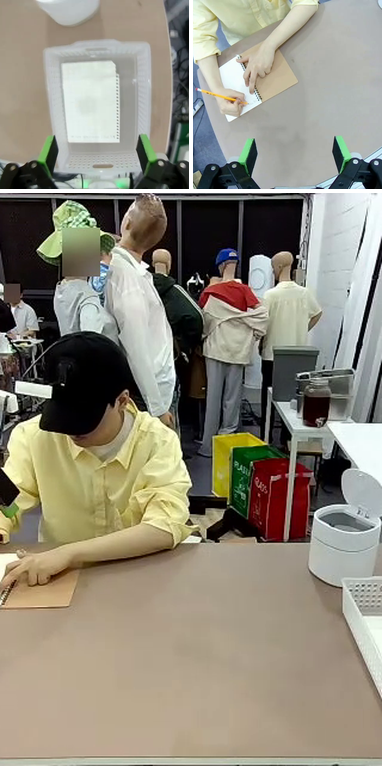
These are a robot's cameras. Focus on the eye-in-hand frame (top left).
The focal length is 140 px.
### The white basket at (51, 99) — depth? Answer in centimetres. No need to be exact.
29 cm or so.

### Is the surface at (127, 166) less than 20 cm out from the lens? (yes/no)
no

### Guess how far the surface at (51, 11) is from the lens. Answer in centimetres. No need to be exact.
Depth: 24 cm.

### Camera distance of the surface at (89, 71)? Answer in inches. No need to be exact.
Its depth is about 14 in.

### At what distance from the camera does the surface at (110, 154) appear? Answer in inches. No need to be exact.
The camera is 15 in from the surface at (110, 154).

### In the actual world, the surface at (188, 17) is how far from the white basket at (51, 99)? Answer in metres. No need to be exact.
The distance is about 1.47 m.

